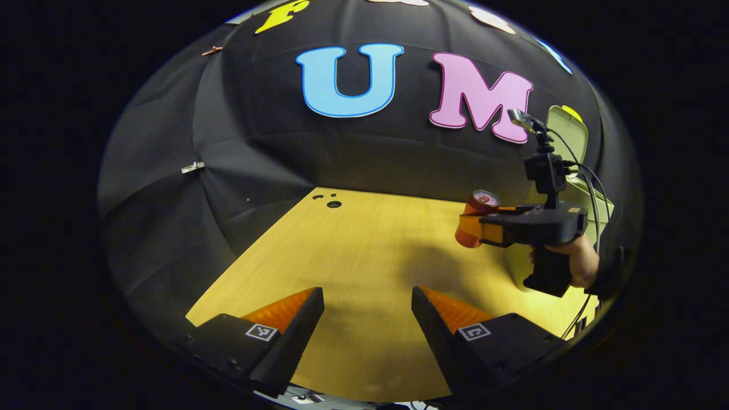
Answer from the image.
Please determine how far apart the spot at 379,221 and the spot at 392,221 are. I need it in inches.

1.5 inches.

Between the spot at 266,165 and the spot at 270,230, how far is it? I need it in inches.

12.7 inches.

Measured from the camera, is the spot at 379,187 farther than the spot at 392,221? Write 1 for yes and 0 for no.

1

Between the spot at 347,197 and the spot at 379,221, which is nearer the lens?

The spot at 379,221.

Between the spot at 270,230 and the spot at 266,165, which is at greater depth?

The spot at 266,165.

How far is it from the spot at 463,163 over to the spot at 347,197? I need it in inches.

18.0 inches.

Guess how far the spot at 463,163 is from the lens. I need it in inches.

21.3 inches.

